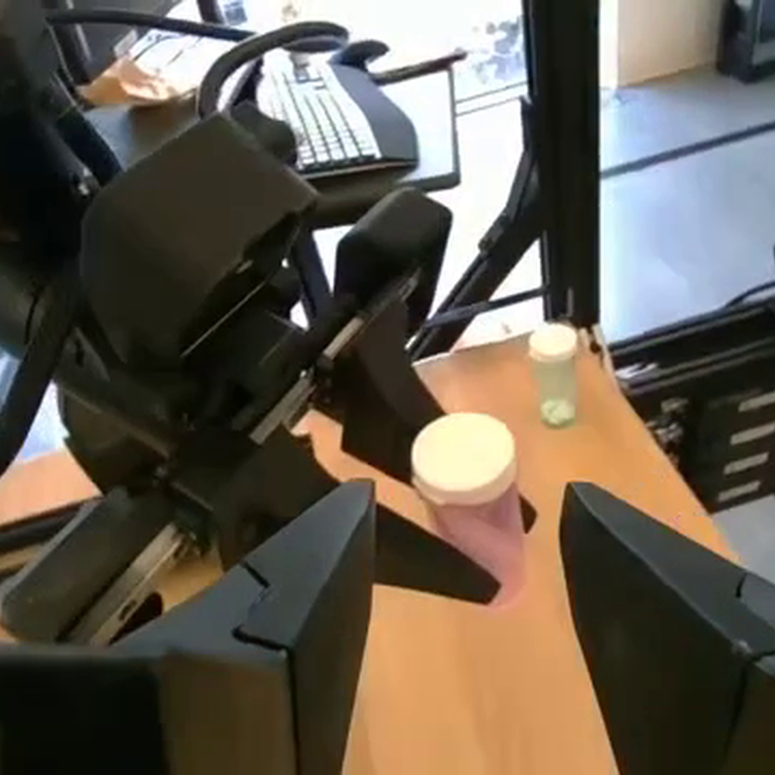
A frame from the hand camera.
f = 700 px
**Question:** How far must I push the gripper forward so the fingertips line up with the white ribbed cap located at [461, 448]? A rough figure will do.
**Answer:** 0.07 m

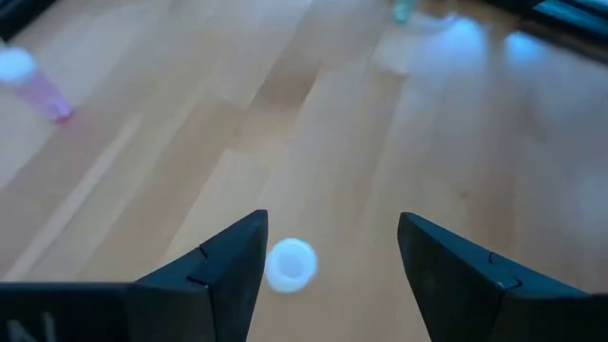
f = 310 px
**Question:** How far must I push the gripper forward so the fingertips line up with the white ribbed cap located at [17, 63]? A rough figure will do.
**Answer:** 0.14 m

